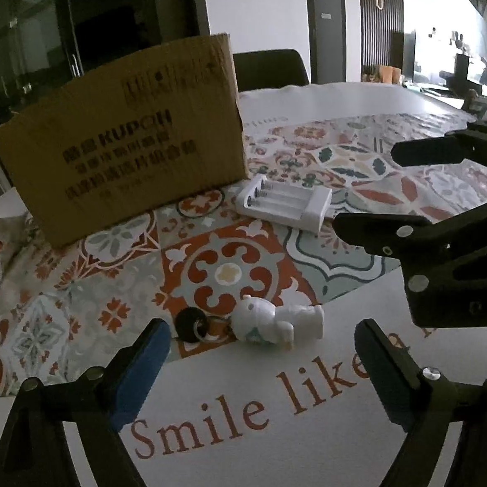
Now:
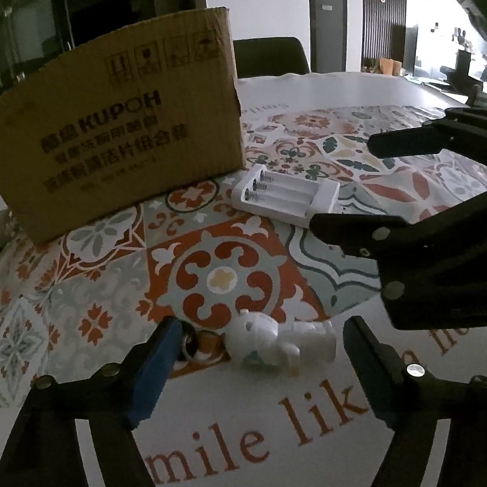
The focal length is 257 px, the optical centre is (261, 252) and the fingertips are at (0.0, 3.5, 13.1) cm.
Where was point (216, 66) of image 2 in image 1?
[220, 88]
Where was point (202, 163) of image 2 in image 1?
[208, 174]
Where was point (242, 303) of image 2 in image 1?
[246, 292]
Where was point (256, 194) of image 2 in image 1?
[258, 201]
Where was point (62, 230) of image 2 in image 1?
[79, 235]
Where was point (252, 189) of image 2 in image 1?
[254, 196]
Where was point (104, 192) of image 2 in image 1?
[120, 200]
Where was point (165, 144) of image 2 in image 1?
[176, 158]
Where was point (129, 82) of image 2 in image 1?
[143, 102]
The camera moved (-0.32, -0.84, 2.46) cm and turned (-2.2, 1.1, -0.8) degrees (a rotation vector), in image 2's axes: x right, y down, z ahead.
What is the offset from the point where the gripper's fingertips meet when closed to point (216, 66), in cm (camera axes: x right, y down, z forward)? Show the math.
Match in image 1: (220, 88)
Lens distortion: too large to triangulate
Depth ≈ 15.0 cm
Right of the camera ≈ -3.4 cm
Down from the camera ≈ -13.7 cm
Offset = (right, down, depth) - fingertips = (-3.4, -13.7, 15.0) - (0.0, 3.5, 13.1) = (-3.4, -17.2, 1.9) cm
Between the fingers? no
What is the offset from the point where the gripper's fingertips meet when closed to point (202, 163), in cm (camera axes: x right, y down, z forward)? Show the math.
Match in image 1: (208, 174)
Lens distortion: small
Corrected for the turn = (208, 174) rotated by (2.2, -1.1, 0.8) degrees = (203, 162)
Disparity in x = 203 - 202 = 1 px, too small to triangulate
Depth ≈ 20.9 cm
Right of the camera ≈ -5.2 cm
Down from the camera ≈ -7.6 cm
Offset = (right, down, depth) - fingertips = (-5.2, -7.6, 20.9) - (0.0, 3.5, 13.1) = (-5.2, -11.1, 7.8) cm
Between the fingers? no
